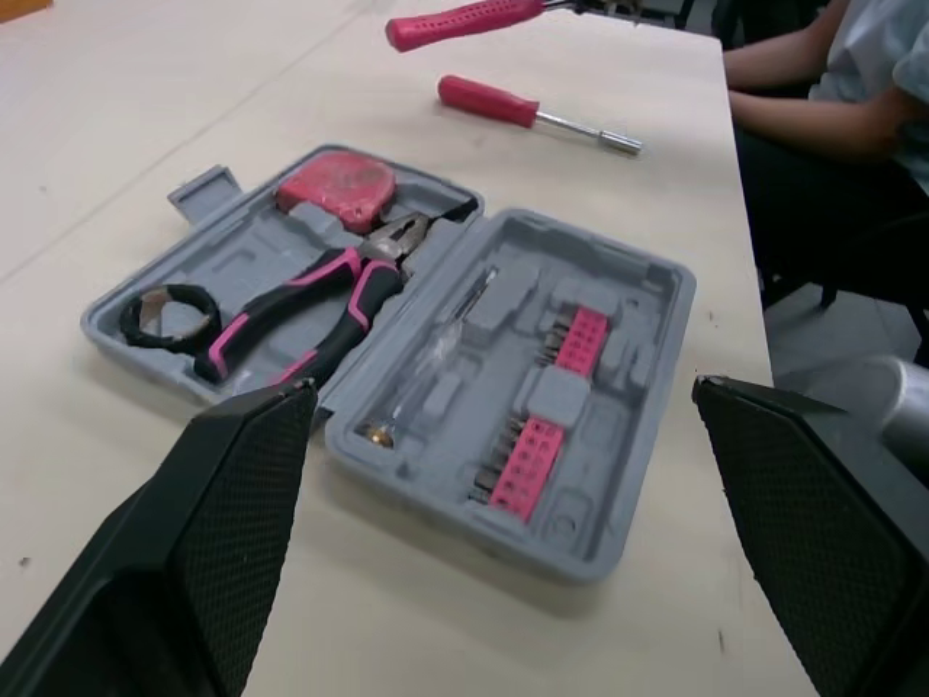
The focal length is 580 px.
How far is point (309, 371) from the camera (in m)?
0.239
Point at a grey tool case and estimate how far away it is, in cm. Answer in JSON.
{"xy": [446, 369], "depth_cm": 25.6}
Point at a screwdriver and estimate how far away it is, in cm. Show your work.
Location: (459, 93)
Edge pixels: (439, 87), (640, 147)
Span in pixels = sqrt((640 - 439)^2 + (147 - 87)^2) = 210 px
Real span ≈ 17.0 cm
Depth = focal length * real span / span in pixels = 580 * 17.0 / 210 = 47.0 cm
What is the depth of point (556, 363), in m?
0.260
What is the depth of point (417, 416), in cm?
23.9
